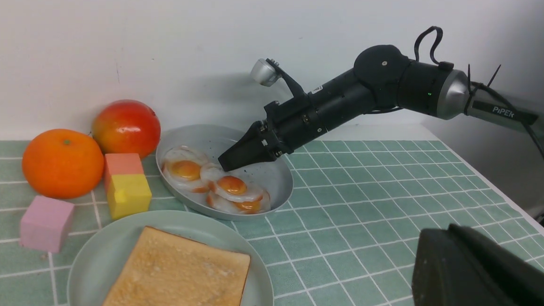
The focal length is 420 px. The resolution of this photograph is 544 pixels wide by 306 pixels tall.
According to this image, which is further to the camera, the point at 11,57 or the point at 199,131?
the point at 199,131

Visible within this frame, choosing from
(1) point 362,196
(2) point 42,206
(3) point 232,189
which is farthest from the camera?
(1) point 362,196

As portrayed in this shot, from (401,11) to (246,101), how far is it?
11.55 inches

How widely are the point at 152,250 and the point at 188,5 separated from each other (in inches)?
11.48

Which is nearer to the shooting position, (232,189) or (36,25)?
(36,25)

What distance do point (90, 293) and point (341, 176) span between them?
18.06 inches

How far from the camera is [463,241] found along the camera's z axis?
104mm

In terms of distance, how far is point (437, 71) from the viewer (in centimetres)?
45.5

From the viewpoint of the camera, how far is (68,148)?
1.451 ft

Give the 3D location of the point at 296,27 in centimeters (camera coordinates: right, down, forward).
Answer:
(3.5, -18.1, 61.1)

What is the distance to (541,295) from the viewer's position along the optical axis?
0.253 ft

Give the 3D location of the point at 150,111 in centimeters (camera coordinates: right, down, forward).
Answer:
(-15.0, -5.2, 53.3)

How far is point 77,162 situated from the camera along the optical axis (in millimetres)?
444

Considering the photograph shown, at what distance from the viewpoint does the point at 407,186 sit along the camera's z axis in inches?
31.14

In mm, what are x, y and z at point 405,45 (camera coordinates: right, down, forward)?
(235, -190, 747)

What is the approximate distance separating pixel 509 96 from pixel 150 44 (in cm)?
40.8

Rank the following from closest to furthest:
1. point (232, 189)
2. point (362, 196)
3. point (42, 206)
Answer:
point (42, 206) → point (232, 189) → point (362, 196)

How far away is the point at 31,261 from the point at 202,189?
0.204 m

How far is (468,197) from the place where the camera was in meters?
0.838

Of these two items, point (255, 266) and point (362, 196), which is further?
point (362, 196)

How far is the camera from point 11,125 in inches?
19.92

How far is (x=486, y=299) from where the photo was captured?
0.082m

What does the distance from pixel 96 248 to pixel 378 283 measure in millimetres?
339
